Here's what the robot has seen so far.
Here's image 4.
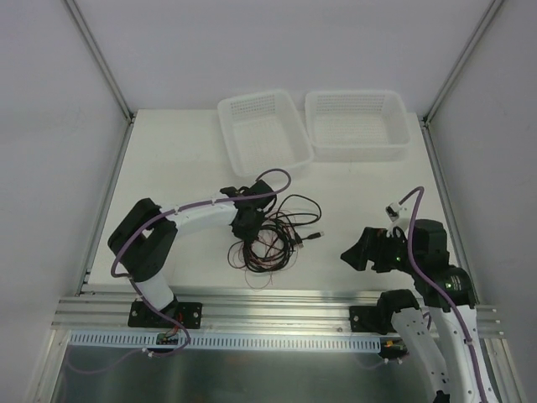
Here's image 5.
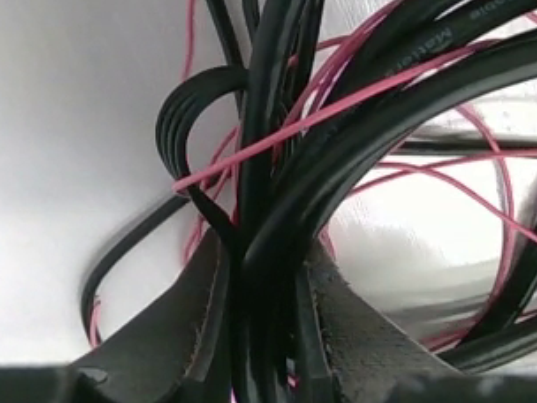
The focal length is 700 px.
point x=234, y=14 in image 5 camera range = 0.130m.
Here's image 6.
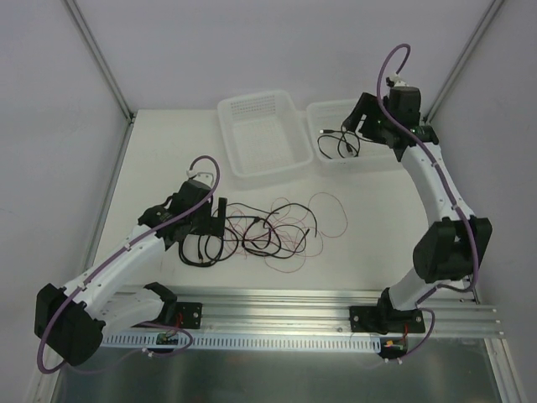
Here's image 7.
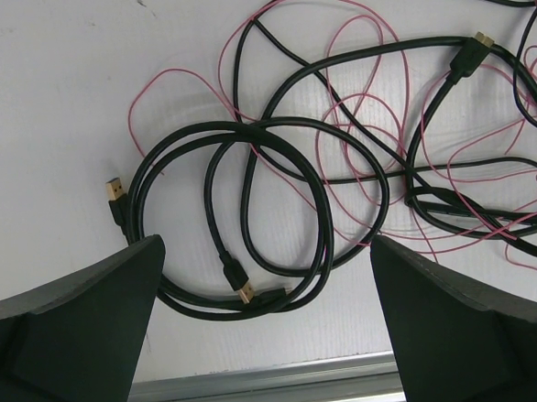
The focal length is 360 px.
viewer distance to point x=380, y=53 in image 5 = 0.110m.
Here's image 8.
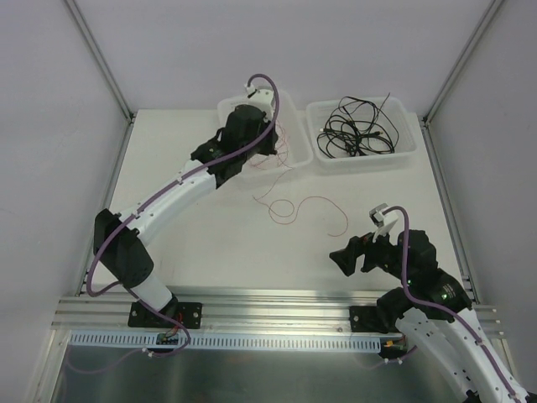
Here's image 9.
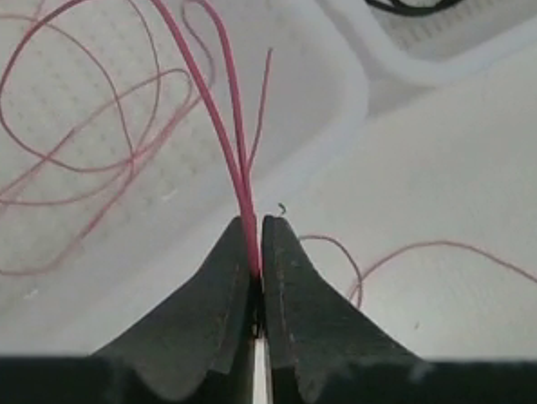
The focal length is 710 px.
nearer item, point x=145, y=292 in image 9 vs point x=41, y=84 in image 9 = Point x=145, y=292 in image 9.
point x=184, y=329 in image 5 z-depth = 0.091m.
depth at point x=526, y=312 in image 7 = 0.070m.
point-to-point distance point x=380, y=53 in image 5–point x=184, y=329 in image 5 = 0.053m.
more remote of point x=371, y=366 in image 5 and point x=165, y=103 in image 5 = Point x=165, y=103 in image 5.
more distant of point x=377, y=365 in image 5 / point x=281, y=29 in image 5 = Point x=281, y=29 in image 5.
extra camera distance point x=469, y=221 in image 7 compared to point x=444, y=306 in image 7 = 0.171m.
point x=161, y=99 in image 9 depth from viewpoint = 0.432m.
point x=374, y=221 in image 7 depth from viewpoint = 0.255m.
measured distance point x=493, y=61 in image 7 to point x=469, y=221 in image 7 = 0.109m.
